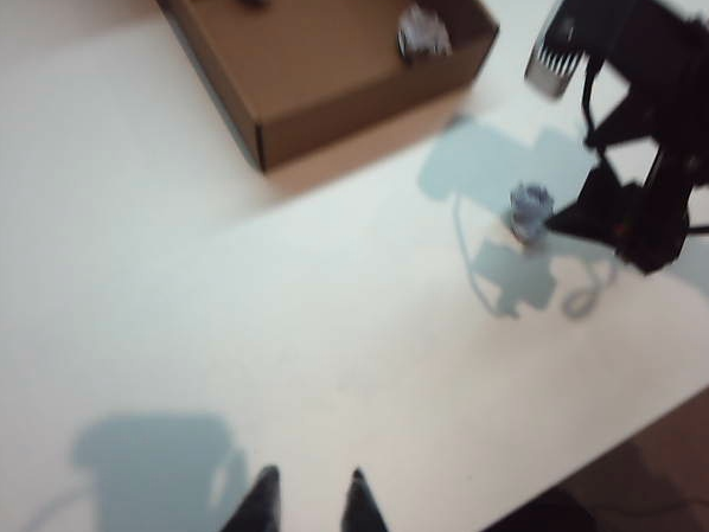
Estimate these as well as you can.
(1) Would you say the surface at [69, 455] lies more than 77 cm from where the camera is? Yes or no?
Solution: no
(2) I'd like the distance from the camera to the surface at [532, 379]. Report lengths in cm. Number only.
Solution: 38.6
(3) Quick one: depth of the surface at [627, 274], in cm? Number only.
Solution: 42.5
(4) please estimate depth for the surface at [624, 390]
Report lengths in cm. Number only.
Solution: 39.1
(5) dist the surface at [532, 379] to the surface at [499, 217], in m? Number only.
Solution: 0.130
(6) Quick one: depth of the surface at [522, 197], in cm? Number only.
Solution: 40.8
